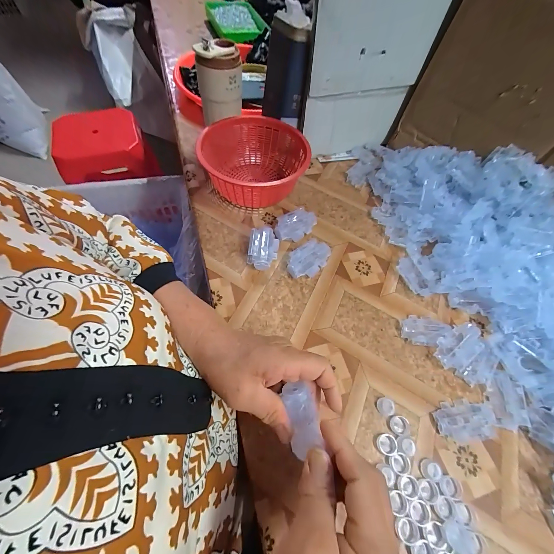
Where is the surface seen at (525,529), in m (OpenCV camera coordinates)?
(0.254, 0.258, 0.265)

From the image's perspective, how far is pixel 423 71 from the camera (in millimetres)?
447

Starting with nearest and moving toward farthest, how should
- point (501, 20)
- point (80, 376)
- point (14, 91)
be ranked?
point (80, 376)
point (501, 20)
point (14, 91)

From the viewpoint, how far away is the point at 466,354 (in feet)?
1.103

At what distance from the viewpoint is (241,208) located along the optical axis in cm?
45.9

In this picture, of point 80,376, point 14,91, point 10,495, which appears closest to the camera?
point 10,495

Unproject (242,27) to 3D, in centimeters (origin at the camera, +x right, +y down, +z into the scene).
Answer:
(-12.1, -87.1, 90.2)

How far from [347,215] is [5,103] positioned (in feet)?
6.546

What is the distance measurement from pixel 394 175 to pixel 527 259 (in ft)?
0.786

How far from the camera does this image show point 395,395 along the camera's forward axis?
1.052 feet

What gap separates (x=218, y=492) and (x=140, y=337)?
15.9 cm

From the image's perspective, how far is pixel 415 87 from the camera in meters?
0.467

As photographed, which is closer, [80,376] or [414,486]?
[80,376]

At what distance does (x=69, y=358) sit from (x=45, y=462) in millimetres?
49

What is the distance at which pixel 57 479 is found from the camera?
12.6 centimetres

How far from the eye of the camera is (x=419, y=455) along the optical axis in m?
0.289

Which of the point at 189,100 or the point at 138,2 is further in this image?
the point at 138,2

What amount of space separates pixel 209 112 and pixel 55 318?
497mm

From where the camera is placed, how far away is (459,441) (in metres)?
0.296

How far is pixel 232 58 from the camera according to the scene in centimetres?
42.5

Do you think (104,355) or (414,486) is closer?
(104,355)

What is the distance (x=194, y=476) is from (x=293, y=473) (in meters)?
0.123

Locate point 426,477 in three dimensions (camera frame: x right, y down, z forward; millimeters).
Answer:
(161, 215, 278)
